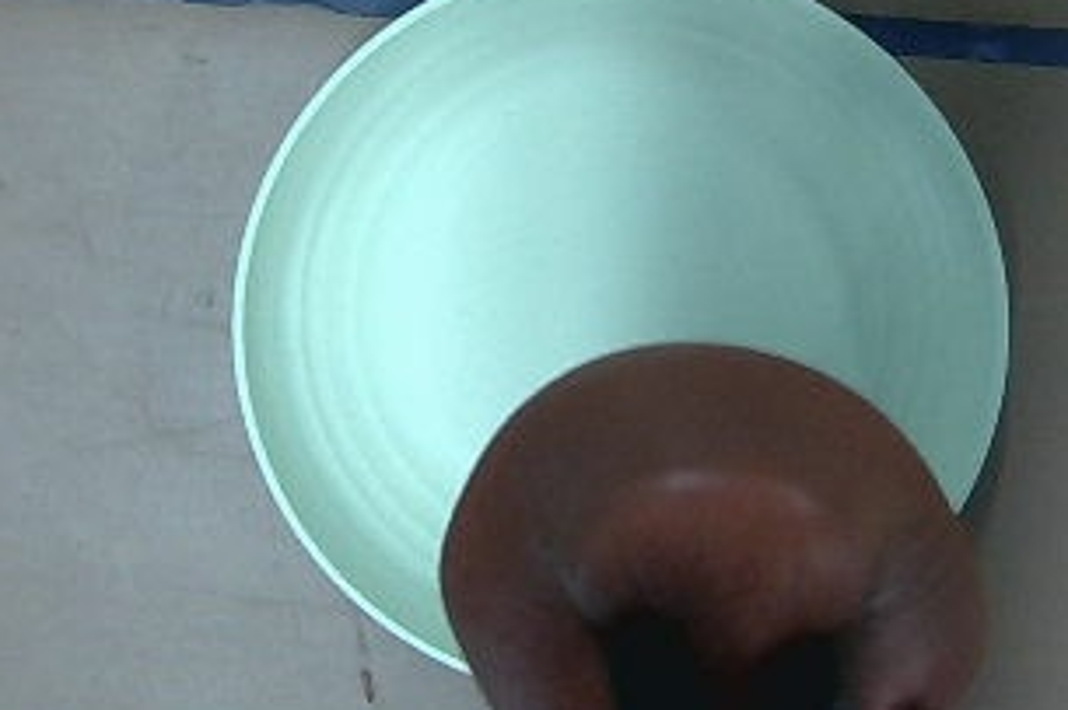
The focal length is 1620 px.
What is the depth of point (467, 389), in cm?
44.4
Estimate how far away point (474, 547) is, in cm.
17.7
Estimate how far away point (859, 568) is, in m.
0.163
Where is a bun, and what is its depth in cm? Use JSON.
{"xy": [705, 582], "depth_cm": 15.8}
